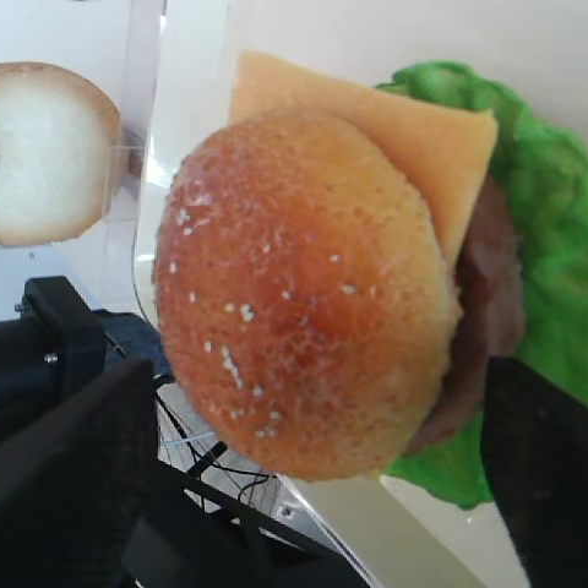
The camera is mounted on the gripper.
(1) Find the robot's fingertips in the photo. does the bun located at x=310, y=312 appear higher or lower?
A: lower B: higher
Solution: B: higher
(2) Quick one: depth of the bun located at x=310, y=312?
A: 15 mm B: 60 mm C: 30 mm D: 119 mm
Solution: D: 119 mm
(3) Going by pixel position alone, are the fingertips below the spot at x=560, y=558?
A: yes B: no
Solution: B: no
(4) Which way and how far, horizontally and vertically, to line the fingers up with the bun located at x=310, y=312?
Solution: 2 mm left; 17 mm up
